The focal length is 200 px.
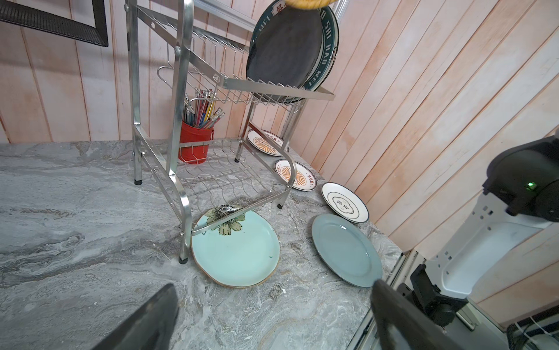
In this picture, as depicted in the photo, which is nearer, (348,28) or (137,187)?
(137,187)

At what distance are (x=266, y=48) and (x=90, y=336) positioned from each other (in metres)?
0.562

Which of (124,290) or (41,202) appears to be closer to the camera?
(124,290)

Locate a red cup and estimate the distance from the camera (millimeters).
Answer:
(197, 134), 551 millimeters

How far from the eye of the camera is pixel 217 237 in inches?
17.30

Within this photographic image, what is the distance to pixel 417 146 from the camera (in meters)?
0.682

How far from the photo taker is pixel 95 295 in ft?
0.975

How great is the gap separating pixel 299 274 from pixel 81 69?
67.5 centimetres

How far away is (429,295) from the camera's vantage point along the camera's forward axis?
1.307 ft

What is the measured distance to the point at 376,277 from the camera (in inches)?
20.45

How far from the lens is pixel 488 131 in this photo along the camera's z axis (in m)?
0.564

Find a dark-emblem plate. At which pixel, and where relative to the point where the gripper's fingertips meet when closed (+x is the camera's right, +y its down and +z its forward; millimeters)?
[344,203], offset (276, 31, 666)

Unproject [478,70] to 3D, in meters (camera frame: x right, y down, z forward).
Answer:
(0.586, -0.294, 0.561)

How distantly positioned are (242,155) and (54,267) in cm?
54.6

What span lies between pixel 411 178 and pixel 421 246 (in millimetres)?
236

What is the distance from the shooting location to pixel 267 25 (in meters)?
0.440

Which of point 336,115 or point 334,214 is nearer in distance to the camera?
point 334,214

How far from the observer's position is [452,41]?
1.925 feet

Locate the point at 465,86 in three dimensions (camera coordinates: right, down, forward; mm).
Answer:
(571, -263, 582)
